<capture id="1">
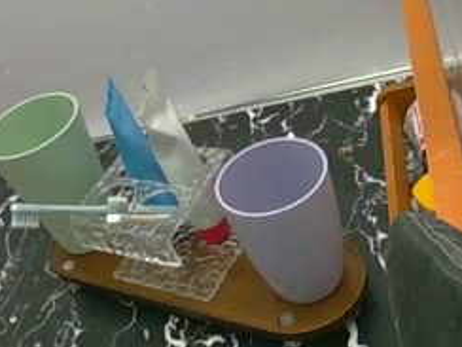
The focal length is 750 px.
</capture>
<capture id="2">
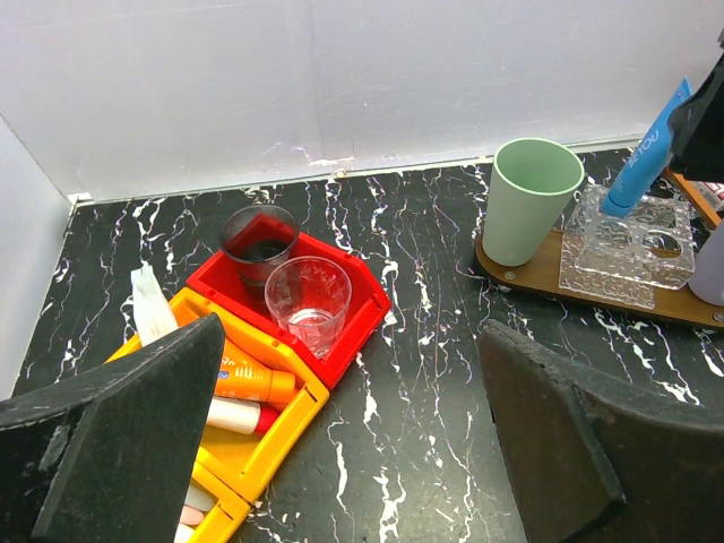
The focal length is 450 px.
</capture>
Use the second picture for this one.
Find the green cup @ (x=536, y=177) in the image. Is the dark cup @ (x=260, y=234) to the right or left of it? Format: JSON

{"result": "left"}

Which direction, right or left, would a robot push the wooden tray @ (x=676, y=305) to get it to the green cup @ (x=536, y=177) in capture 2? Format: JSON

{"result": "left"}

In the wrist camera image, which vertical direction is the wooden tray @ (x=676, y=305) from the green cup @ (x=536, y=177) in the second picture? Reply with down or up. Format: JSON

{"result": "down"}

